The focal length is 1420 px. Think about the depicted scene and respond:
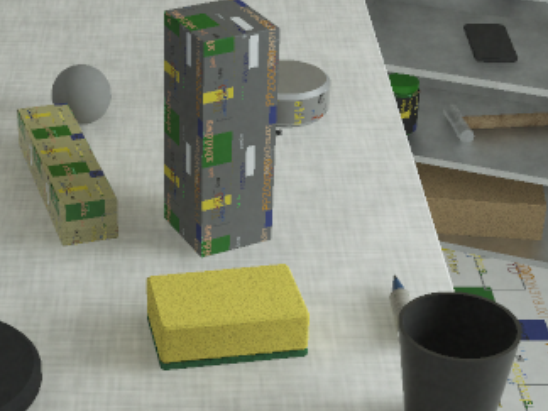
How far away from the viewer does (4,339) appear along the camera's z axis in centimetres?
101.1

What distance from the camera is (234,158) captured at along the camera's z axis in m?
1.118

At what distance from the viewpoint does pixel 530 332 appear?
2.441 metres

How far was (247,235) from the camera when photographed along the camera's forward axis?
1162 mm

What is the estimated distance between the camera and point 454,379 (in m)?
0.909

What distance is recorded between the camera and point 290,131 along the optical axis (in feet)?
4.424

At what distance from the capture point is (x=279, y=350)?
1031 millimetres

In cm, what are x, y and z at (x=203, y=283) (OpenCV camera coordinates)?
(-5.2, 5.7, 104.9)

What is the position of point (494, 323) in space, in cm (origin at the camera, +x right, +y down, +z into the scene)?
(14.5, 7.8, 95.8)

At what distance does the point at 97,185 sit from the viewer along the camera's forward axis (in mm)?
1168

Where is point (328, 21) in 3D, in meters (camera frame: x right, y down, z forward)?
(0.060, -0.203, 1.581)

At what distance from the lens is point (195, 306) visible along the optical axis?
1022 millimetres
